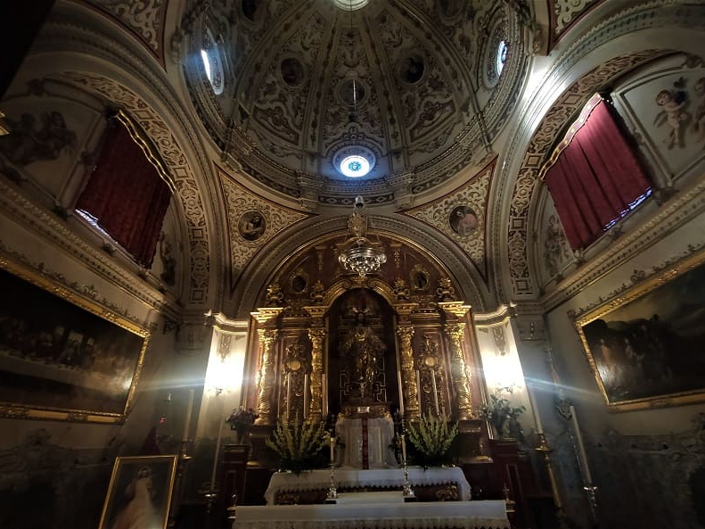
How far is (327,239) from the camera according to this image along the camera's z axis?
41.5 feet

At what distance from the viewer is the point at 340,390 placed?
10.5 meters

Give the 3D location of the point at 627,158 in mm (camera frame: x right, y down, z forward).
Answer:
(5605, -2158, 7073)

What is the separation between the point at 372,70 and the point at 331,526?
47.4 feet

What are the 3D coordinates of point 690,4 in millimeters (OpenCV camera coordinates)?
(5016, -3865, 5162)

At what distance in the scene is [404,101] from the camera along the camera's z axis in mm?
13709

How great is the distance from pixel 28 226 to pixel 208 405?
6233 mm

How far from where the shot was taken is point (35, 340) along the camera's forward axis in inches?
221

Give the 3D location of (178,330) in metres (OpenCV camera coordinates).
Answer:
(-5.22, 1.98, 10.39)

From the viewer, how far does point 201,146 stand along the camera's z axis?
9.53 metres

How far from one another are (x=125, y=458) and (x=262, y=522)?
287cm

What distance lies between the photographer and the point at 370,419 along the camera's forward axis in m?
9.29

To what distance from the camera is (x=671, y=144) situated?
6.36 metres

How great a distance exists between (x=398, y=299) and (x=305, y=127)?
7640 millimetres

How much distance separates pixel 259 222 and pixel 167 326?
4.36 m

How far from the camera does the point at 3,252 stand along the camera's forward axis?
5.12m

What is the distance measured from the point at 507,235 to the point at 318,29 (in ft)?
34.1

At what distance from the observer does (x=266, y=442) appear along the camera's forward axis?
835 centimetres

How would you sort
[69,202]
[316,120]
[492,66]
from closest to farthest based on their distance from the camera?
[69,202]
[492,66]
[316,120]

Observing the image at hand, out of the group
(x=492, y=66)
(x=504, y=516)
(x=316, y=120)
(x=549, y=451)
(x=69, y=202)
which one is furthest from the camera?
(x=316, y=120)

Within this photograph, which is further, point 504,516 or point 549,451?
point 549,451

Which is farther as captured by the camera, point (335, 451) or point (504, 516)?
point (335, 451)

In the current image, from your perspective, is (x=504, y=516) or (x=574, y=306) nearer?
(x=504, y=516)
